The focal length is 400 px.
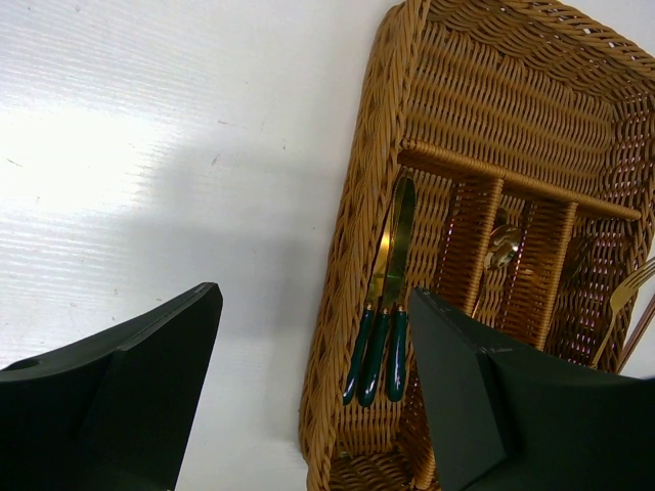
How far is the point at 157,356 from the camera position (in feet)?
0.320

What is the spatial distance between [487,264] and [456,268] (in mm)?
53

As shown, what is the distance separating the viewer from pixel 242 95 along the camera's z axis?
0.274 m

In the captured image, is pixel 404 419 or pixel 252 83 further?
pixel 404 419

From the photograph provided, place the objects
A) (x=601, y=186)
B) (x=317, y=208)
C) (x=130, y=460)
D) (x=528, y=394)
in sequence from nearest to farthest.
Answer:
(x=528, y=394)
(x=130, y=460)
(x=317, y=208)
(x=601, y=186)

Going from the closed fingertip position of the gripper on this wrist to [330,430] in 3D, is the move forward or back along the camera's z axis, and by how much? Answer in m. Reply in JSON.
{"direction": "forward", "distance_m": 0.123}

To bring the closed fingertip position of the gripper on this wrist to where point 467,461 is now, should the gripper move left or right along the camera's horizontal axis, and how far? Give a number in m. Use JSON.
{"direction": "right", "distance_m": 0.037}

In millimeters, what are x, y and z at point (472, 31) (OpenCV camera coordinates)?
(115, -173, 315)

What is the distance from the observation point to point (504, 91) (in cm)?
34.6

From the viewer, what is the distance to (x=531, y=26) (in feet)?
0.984

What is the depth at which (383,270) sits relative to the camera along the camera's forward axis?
12.66 inches

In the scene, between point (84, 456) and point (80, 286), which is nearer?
point (84, 456)

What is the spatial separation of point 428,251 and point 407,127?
0.341 ft

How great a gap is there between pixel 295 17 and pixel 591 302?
372 millimetres

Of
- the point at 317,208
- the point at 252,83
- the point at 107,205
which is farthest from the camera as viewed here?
the point at 317,208

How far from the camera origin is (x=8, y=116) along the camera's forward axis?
22.9 centimetres

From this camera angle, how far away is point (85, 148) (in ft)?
0.806

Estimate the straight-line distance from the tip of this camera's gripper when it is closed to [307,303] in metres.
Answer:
0.169

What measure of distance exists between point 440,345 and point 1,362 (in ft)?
0.901

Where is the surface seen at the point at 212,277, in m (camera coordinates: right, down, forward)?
(-0.082, 0.020, 0.286)

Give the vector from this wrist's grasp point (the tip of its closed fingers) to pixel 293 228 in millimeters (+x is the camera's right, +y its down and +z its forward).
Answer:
(-20, -32, 153)

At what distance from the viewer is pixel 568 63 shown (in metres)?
0.340

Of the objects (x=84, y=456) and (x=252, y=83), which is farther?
(x=252, y=83)

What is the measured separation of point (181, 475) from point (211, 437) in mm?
35

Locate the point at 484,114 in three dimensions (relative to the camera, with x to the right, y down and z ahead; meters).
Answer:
(0.135, -0.116, 0.343)

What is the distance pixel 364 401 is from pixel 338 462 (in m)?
0.057

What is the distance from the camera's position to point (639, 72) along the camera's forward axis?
1.101 ft
